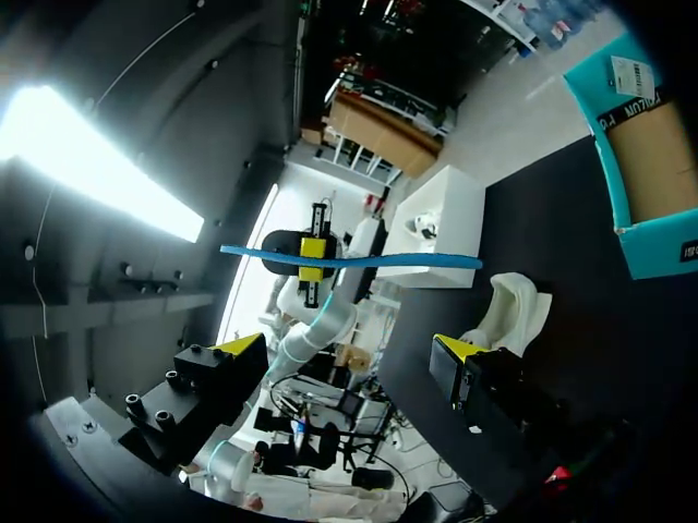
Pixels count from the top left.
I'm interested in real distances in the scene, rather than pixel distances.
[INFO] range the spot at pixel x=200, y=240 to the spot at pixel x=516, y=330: 4.74 metres.
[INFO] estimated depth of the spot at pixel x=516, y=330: 0.27 metres.
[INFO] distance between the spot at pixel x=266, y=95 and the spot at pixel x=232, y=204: 2.48 metres.
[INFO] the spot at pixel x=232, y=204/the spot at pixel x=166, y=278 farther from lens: The spot at pixel x=232, y=204.
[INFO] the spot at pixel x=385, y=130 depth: 2.96 metres.
